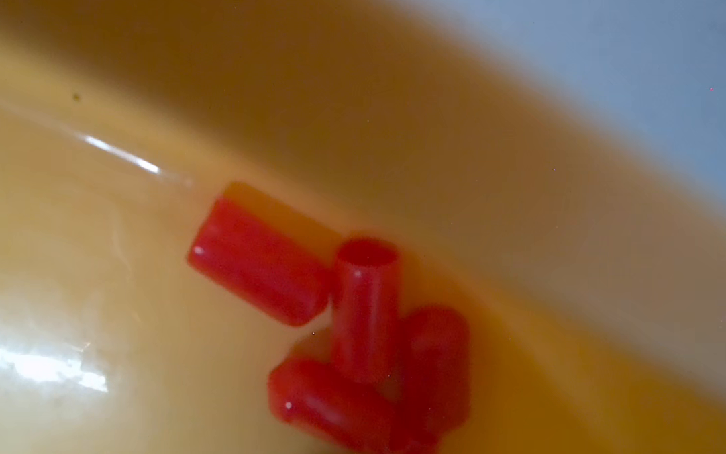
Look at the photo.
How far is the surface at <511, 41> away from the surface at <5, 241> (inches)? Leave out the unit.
3.6
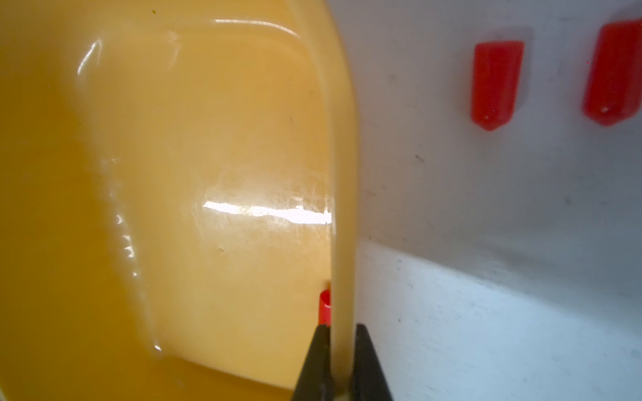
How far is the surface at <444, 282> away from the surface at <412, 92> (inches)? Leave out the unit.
3.0
